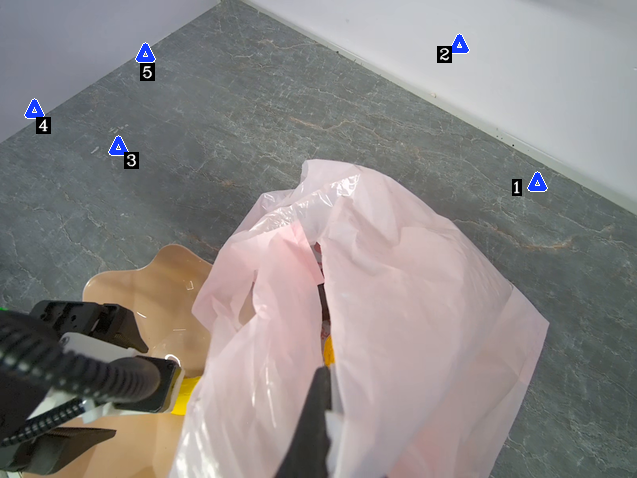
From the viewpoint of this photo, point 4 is 546 millimeters away.
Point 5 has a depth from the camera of 608 millimeters.
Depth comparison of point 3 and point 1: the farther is point 3.
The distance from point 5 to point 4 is 241 millimeters.
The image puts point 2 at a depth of 413 millimeters.
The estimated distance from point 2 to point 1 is 240 millimeters.
